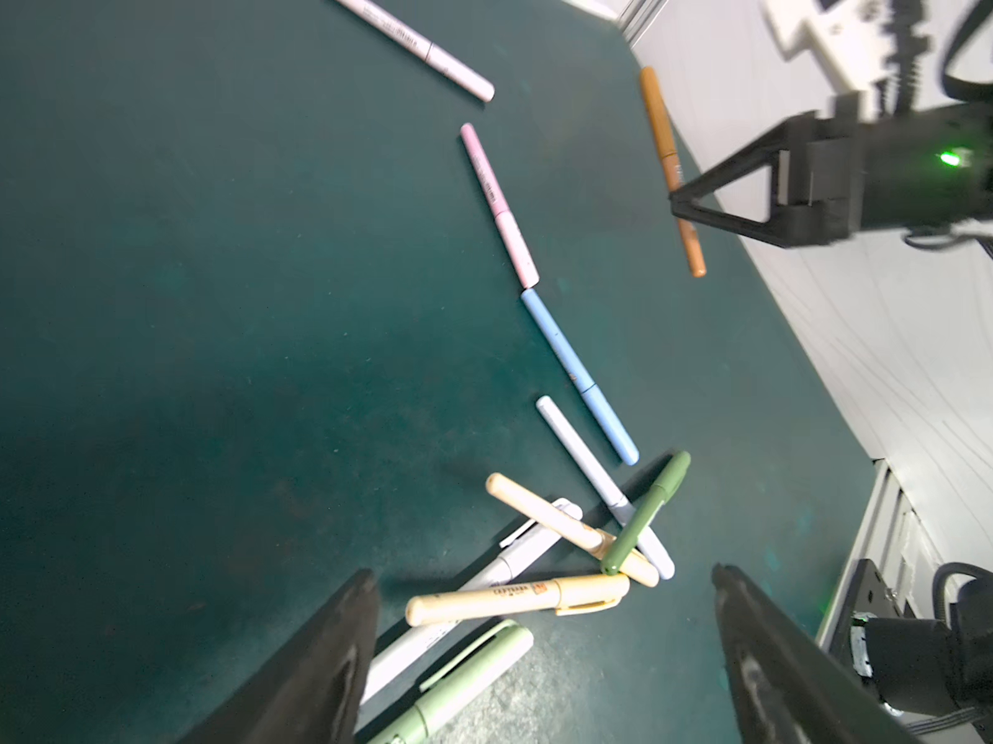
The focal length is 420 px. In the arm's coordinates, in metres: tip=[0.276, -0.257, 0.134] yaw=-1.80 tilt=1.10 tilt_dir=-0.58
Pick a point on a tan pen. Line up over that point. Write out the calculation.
Tan pen: pixel (504, 489)
Where the gripper would land: (378, 607)
Gap right in the image ≈ 0.042 m
Gap up in the image ≈ 0.047 m
Image right, in the arm's axes = (cos(yaw), sin(yaw)) = (cos(-1.80), sin(-1.80)) = (-0.227, -0.974)
Image up, in the arm's axes = (-sin(yaw), cos(yaw)) = (0.974, -0.227)
Move = gap right * image right + gap up * image up = 0.042 * (-0.227, -0.974) + 0.047 * (0.974, -0.227) = (0.036, -0.052) m
New position = tip + move = (0.276, -0.257) + (0.036, -0.052) = (0.312, -0.309) m
Distance to move = sqrt(0.036^2 + (-0.052)^2) = 0.063 m
Lined up before the move (within 0.02 m)? 0.063 >= 0.02, so no
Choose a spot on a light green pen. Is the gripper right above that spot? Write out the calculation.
Light green pen: pixel (492, 655)
Where the gripper would land: (378, 607)
Gap right in the image ≈ 0.051 m
Gap up in the image ≈ -0.018 m
Image right, in the arm's axes = (cos(yaw), sin(yaw)) = (cos(-1.80), sin(-1.80)) = (-0.227, -0.974)
Image up, in the arm's axes = (-sin(yaw), cos(yaw)) = (0.974, -0.227)
Move = gap right * image right + gap up * image up = 0.051 * (-0.227, -0.974) + (-0.018) * (0.974, -0.227) = (-0.029, -0.046) m
New position = tip + move = (0.276, -0.257) + (-0.029, -0.046) = (0.247, -0.303) m
Distance to move = sqrt((-0.029)^2 + (-0.046)^2) = 0.054 m
Lined up (within 0.02 m)? 0.054 >= 0.02, so no
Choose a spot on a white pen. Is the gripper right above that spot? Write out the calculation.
White pen: pixel (620, 507)
Where the gripper would land: (378, 607)
Gap right in the image ≈ 0.140 m
Gap up in the image ≈ 0.053 m
Image right, in the arm's axes = (cos(yaw), sin(yaw)) = (cos(-1.80), sin(-1.80)) = (-0.227, -0.974)
Image up, in the arm's axes = (-sin(yaw), cos(yaw)) = (0.974, -0.227)
Move = gap right * image right + gap up * image up = 0.140 * (-0.227, -0.974) + 0.053 * (0.974, -0.227) = (0.020, -0.148) m
New position = tip + move = (0.276, -0.257) + (0.020, -0.148) = (0.296, -0.405) m
Distance to move = sqrt(0.020^2 + (-0.148)^2) = 0.149 m
Lined up (within 0.02 m)? 0.149 >= 0.02, so no
